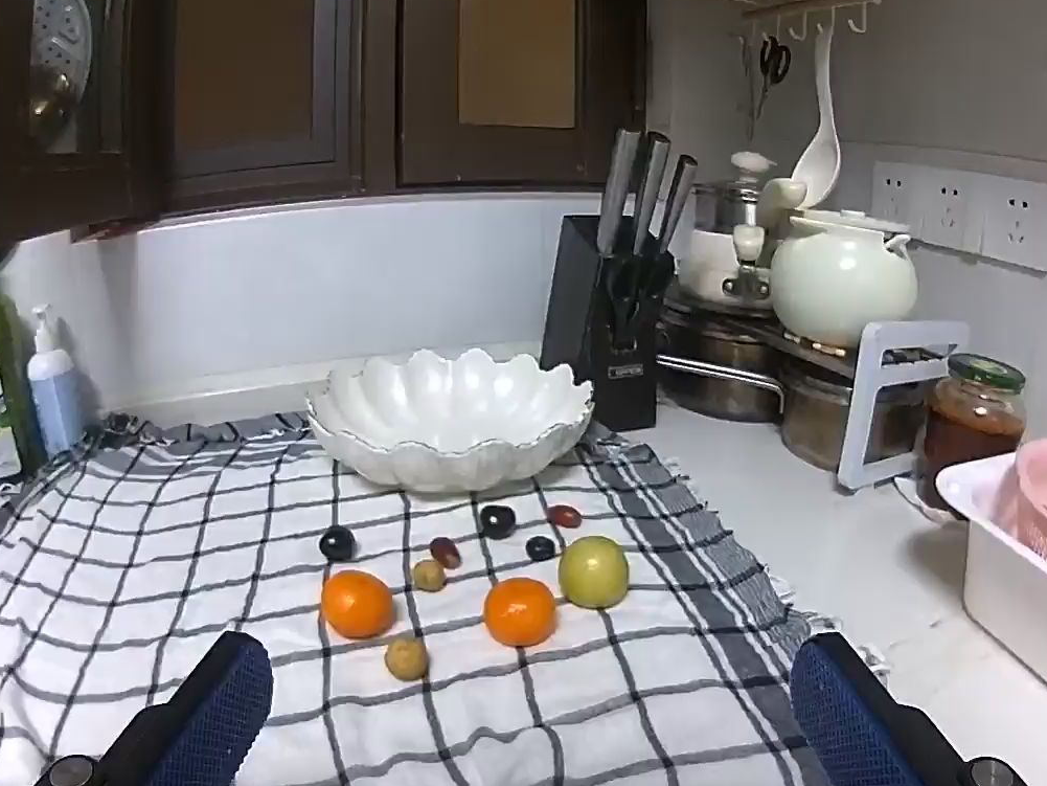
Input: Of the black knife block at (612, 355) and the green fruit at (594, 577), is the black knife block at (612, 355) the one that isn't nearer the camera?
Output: Yes.
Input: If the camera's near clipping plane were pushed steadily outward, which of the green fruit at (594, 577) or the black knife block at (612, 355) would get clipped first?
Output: The green fruit.
